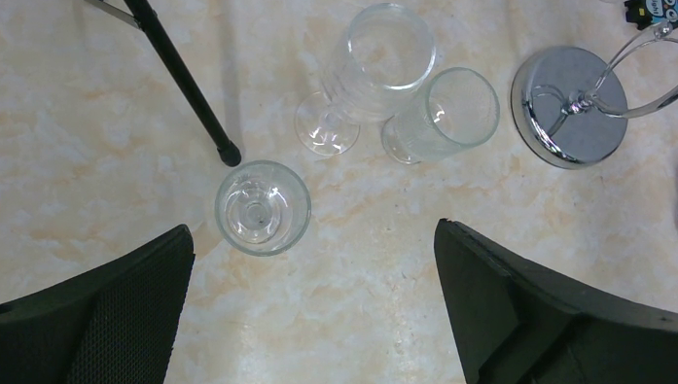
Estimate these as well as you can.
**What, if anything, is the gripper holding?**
The gripper is not holding anything.

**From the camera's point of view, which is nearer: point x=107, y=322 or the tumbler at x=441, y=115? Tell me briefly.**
Closer: point x=107, y=322

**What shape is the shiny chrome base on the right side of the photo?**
The chrome base is round, like a disc.

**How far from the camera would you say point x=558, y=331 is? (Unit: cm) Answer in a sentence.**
It's 7.7 centimetres away.

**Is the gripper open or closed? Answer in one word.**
Open

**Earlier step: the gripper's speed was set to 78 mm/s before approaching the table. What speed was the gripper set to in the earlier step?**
The gripper's speed was set to 78 mm/s.

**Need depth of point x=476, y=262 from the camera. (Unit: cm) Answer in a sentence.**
Its depth is about 11.3 centimetres.

